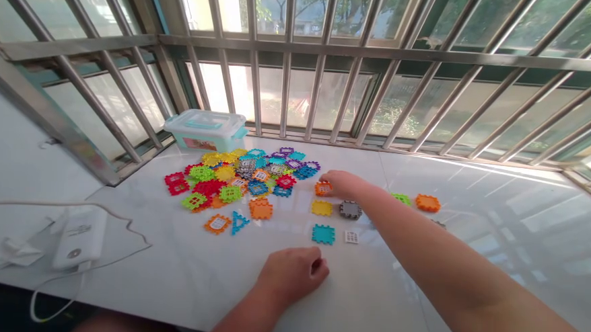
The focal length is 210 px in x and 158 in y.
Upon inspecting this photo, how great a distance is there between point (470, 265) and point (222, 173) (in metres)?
0.57

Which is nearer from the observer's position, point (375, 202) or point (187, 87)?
point (375, 202)

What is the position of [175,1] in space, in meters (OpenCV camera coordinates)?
(-0.313, -0.562, 0.463)

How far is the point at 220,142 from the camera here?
688 millimetres

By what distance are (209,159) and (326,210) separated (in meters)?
0.42

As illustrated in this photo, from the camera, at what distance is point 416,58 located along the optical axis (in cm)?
50.8

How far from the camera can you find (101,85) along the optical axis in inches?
46.19

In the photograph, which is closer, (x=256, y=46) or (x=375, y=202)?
(x=375, y=202)

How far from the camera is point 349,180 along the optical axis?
470 mm

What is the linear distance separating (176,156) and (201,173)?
0.16m

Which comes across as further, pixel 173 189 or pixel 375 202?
pixel 173 189

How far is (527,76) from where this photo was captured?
2.963ft

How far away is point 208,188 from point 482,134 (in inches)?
43.03

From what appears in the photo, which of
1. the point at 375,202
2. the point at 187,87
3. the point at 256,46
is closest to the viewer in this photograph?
the point at 375,202

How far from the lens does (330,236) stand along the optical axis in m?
0.52

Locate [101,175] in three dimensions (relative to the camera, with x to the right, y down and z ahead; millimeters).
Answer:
(-534, 34, 556)

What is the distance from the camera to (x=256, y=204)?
1.848 feet

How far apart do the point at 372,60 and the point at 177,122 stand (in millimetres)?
675

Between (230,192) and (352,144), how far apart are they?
0.51 m

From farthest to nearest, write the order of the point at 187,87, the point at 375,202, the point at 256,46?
1. the point at 187,87
2. the point at 256,46
3. the point at 375,202

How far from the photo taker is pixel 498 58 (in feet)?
1.60

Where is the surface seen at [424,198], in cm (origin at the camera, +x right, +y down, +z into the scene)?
(35.8, 11.8, 61.6)

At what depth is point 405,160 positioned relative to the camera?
0.85 metres
